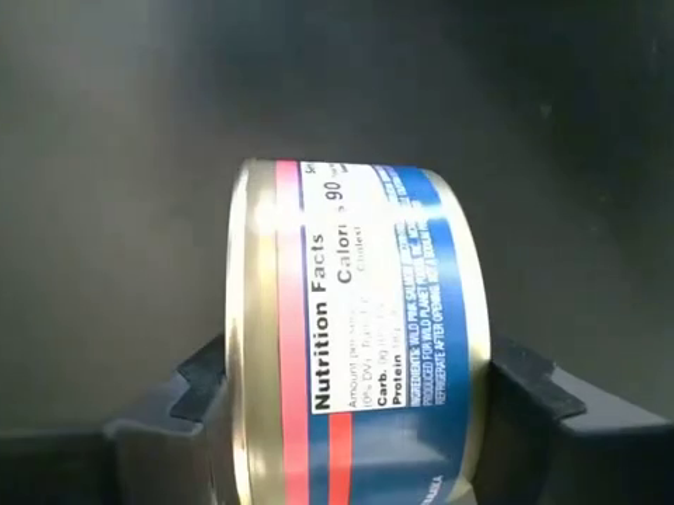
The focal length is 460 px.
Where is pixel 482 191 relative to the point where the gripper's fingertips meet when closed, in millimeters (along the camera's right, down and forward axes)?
(58, -45, 91)

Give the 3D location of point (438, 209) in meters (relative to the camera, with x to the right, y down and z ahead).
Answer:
(0.020, -0.008, 0.090)

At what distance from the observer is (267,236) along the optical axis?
0.269ft

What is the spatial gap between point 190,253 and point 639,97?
0.207 m

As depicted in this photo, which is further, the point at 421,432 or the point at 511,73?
the point at 511,73

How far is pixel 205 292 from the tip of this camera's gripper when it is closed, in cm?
10.5

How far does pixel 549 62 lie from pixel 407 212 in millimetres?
161

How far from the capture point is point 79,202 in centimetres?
19.5

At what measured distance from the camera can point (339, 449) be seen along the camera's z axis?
80 mm

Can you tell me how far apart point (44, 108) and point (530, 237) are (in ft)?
0.729

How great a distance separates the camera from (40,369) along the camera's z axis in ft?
0.626

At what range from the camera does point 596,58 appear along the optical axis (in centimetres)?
20.5

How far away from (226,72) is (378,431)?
17.3 centimetres

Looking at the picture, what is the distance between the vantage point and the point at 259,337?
7.5cm

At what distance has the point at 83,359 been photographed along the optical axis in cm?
19.2

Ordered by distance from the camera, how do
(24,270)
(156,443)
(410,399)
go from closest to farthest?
1. (156,443)
2. (410,399)
3. (24,270)

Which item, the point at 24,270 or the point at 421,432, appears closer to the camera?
the point at 421,432

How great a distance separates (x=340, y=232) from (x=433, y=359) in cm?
2.8

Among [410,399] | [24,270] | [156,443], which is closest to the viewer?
[156,443]

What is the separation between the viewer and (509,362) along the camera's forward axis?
78 mm

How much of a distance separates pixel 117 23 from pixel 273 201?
172 millimetres

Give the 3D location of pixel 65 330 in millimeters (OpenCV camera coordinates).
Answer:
(-119, 34, 192)

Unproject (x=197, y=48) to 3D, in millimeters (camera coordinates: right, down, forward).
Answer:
(-63, -91, 200)

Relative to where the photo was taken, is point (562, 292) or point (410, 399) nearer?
point (410, 399)

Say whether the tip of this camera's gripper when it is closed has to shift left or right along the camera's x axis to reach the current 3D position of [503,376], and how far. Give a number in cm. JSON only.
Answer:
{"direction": "right", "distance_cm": 2.2}

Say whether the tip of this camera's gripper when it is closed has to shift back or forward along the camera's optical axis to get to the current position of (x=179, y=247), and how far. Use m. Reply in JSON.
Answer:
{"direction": "forward", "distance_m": 0.086}

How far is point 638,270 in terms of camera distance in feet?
0.660
